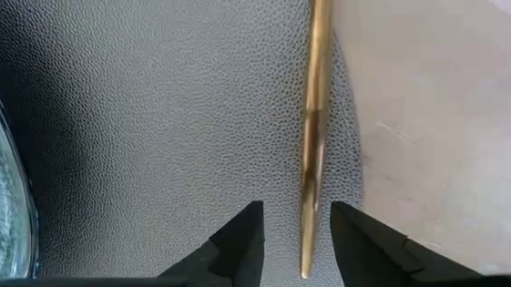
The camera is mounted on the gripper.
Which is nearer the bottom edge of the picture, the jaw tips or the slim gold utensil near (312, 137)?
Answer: The jaw tips.
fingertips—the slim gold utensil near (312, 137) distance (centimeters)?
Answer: 3.0 cm.
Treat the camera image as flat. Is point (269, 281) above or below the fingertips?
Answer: Below.
